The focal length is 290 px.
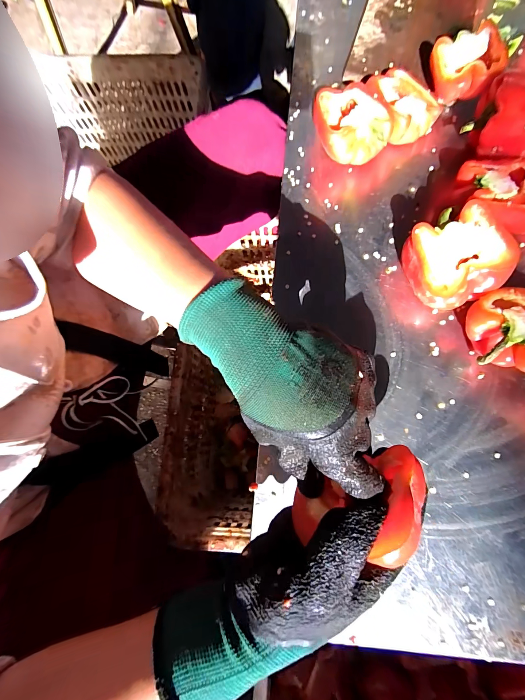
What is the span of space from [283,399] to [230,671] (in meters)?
0.165

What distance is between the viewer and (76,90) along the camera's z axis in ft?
2.147

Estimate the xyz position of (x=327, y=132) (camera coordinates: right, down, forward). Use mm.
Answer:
(80, -262, 344)

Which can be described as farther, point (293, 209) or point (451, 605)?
point (293, 209)

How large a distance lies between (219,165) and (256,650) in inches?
18.13

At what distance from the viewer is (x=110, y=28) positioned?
1029mm

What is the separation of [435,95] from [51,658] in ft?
2.294

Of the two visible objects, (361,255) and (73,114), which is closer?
(361,255)

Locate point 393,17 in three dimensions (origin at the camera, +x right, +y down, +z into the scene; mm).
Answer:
(200, -502, 424)

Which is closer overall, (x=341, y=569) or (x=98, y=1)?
(x=341, y=569)

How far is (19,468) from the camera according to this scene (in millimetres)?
200

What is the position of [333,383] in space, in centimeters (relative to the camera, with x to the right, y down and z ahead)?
(4.6, 2.1, 18.1)

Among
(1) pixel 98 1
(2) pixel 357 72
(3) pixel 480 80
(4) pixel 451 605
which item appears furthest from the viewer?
(1) pixel 98 1

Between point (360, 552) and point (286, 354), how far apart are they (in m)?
0.127

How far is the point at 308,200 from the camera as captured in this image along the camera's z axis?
0.378 metres

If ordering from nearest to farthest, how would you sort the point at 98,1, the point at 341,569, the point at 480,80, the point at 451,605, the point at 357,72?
the point at 341,569, the point at 451,605, the point at 480,80, the point at 357,72, the point at 98,1

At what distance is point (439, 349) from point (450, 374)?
0.030m

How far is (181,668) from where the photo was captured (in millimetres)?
182

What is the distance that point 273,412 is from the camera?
18.0 cm

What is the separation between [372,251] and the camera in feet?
1.167

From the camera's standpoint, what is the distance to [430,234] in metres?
0.300

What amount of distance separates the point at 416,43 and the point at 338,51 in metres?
0.113

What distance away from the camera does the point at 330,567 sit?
172 millimetres
